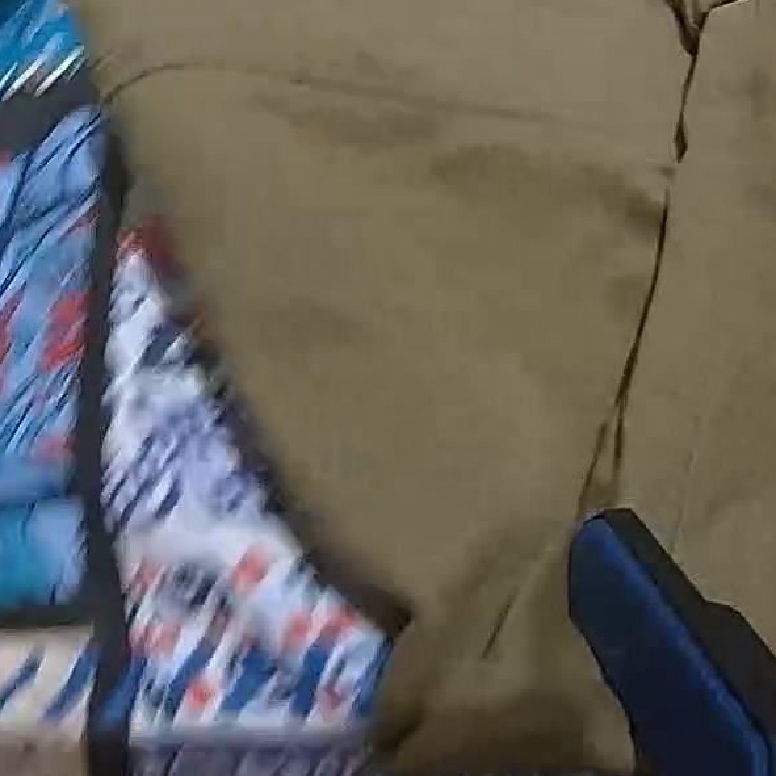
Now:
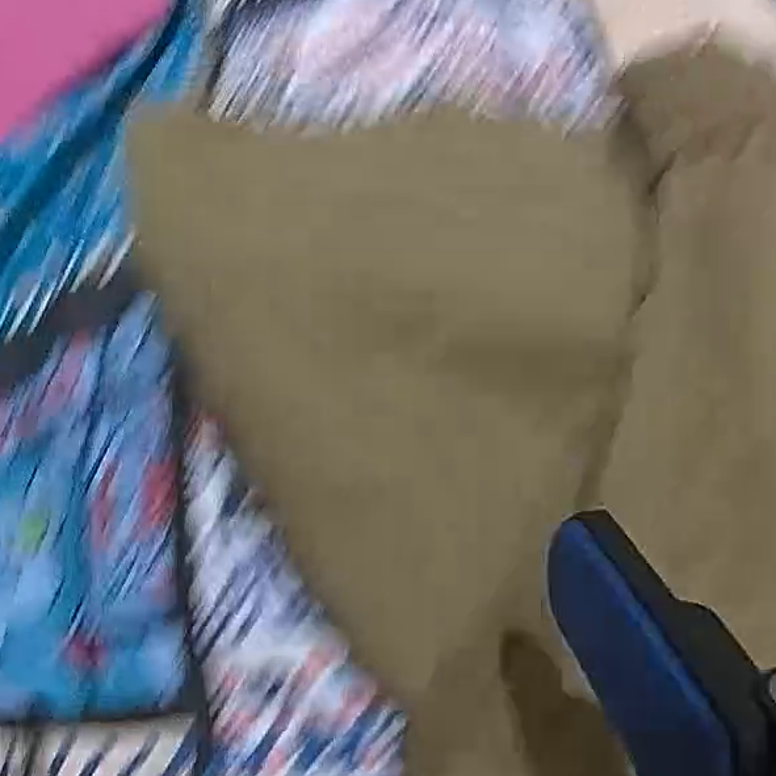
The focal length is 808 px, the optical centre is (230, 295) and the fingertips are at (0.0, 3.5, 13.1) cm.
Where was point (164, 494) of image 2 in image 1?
[73, 335]
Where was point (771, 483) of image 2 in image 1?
out of view
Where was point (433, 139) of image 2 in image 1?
out of view
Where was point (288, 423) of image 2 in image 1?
[246, 232]
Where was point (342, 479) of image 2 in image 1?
[315, 307]
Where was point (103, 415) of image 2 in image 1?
[12, 243]
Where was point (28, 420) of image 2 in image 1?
out of view
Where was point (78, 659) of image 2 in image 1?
out of view
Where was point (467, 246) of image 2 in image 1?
[486, 41]
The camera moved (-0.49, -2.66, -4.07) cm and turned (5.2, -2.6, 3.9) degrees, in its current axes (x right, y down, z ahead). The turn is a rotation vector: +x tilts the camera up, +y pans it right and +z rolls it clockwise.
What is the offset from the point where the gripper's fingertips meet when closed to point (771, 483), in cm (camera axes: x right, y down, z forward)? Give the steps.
Match in image 1: out of view, so can't triangulate
Estimated depth ≈ 13.9 cm
Right of the camera ≈ 11.4 cm
Down from the camera ≈ 4.0 cm
Offset = (right, down, depth) − fingertips = (11.4, 4.0, 13.9) − (0.0, 3.5, 13.1) = (11.4, 0.5, 0.8) cm
Between the fingers? no
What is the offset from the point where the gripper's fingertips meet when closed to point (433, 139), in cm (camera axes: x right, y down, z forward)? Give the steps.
Match in image 1: out of view, so can't triangulate
Estimated depth ≈ 21.8 cm
Right of the camera ≈ 5.7 cm
Down from the camera ≈ -4.4 cm
Offset = (right, down, depth) − fingertips = (5.7, -4.4, 21.8) − (0.0, 3.5, 13.1) = (5.7, -7.9, 8.7) cm
Between the fingers? no
